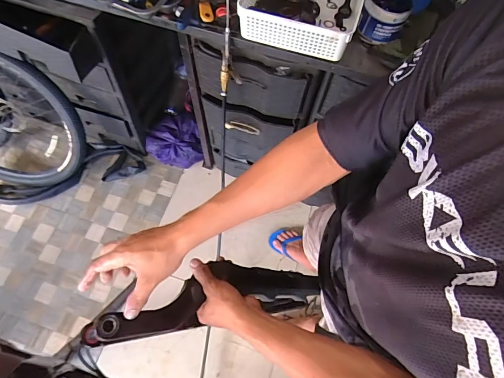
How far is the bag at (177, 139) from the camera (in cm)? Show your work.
Opposite edges: (185, 110), (185, 169)
Physical size ≈ 26.6 cm
Apparent size = 169 - 110 = 59 px
Focal length ≈ 340 px
Depth = focal length · physical size / apparent size = 340 · 26.6 / 59 = 153.3 cm
